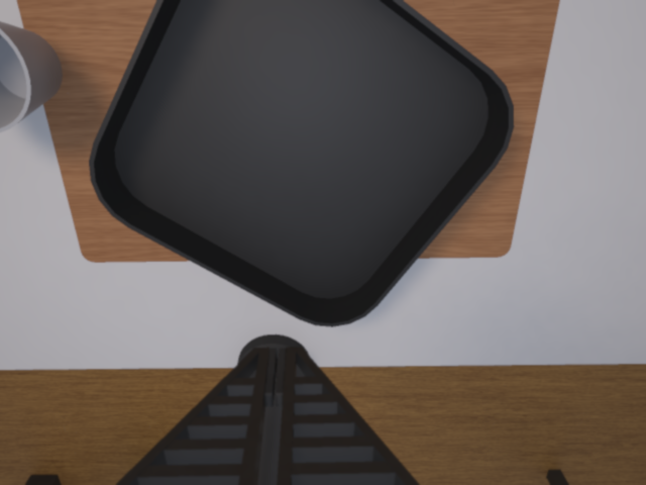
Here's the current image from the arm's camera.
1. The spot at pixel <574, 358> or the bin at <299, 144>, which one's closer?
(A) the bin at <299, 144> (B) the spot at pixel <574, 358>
(A)
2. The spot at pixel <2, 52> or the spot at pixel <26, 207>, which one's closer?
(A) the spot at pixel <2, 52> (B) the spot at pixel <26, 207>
(A)
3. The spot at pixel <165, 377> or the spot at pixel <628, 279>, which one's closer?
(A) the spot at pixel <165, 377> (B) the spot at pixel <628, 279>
(B)
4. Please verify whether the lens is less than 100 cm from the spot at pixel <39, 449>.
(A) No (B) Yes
(A)
